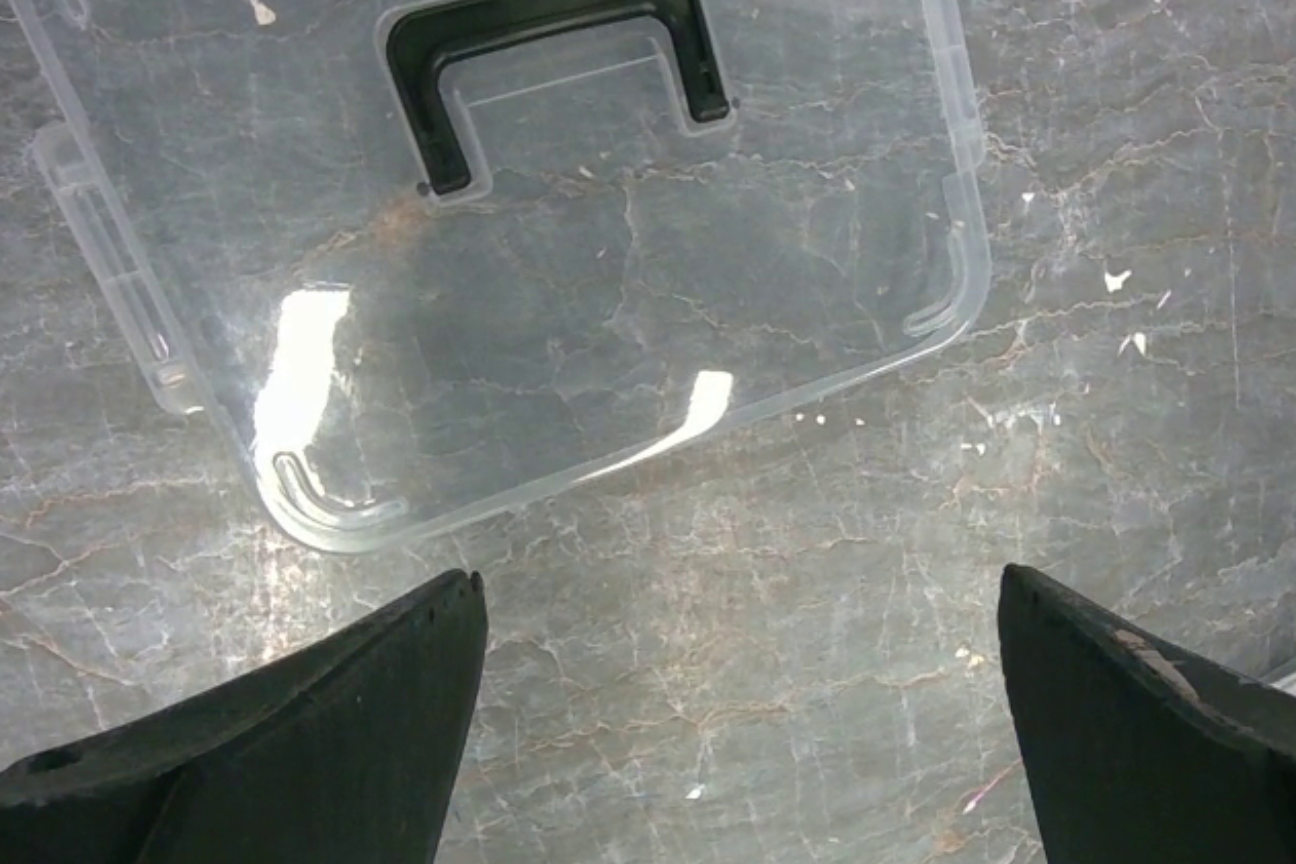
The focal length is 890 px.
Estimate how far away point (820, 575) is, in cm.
29.6
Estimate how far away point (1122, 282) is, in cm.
30.9
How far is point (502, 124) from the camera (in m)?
0.24
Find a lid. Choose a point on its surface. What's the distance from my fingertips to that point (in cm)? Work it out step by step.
Where the fingertips would meet: pixel (738, 588), depth ≈ 14.9 cm
Lid: pixel (508, 228), depth ≈ 24.4 cm
Ahead = object depth − fingertip depth = 24.4 − 14.9 = 9.5 cm
Right of the fingertips ≈ -6.4 cm
Down from the fingertips ≈ -8.7 cm
Distance = √(ahead² + right² + down²) = √(9.5² + (-6.4)² + (-8.7)²) = 14.4 cm
